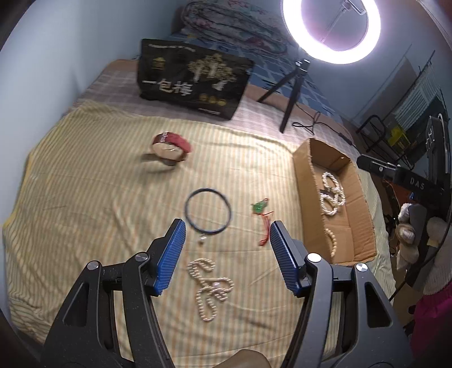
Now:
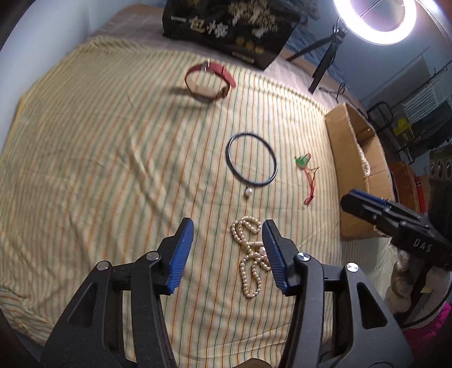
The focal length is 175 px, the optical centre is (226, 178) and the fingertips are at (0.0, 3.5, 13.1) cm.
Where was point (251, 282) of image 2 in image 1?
[207, 309]
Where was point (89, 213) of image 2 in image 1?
[87, 253]
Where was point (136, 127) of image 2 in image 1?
[116, 191]
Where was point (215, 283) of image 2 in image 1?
[176, 307]
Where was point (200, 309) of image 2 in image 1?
[166, 326]
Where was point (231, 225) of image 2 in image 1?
[187, 265]
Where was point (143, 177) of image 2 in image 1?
[123, 229]
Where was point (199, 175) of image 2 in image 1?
[162, 228]
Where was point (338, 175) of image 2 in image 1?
[303, 213]
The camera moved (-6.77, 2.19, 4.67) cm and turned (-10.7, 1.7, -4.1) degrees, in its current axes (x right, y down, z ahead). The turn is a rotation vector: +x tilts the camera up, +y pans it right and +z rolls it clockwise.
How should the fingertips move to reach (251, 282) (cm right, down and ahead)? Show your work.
Same point in image 1: (207, 309)
Lens distortion: too large to triangulate
Estimated depth ≈ 15.9 cm
Right of the camera ≈ 2.7 cm
Down from the camera ≈ 10.9 cm
From the fingertips = (right, down, depth) - fingertips = (2.7, 10.9, 15.9) - (0.0, 3.5, 13.1) = (2.7, 7.4, 2.8) cm
Between the fingers? no
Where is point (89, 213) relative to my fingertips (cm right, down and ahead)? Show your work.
Same point in image 1: (87, 253)
Lens distortion: too large to triangulate
Estimated depth ≈ 12.3 cm
Right of the camera ≈ -12.7 cm
Down from the camera ≈ 3.3 cm
From the fingertips = (right, down, depth) - fingertips = (-12.7, 3.3, 12.3) - (0.0, 3.5, 13.1) = (-12.7, -0.2, -0.8) cm
Between the fingers? no
